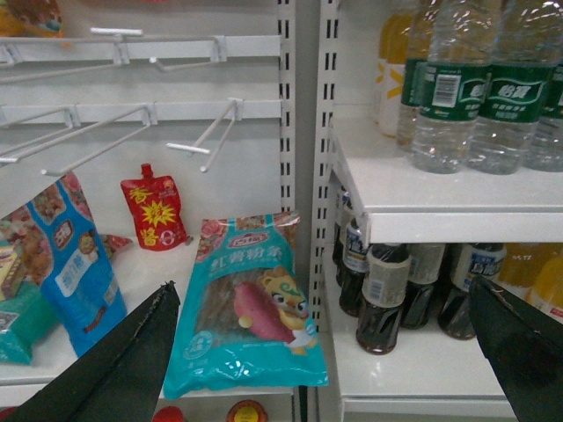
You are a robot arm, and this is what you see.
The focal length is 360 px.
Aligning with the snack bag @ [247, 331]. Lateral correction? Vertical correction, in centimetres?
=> left by 6.0, then down by 29.2
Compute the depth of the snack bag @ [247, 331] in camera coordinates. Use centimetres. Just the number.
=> 46.1
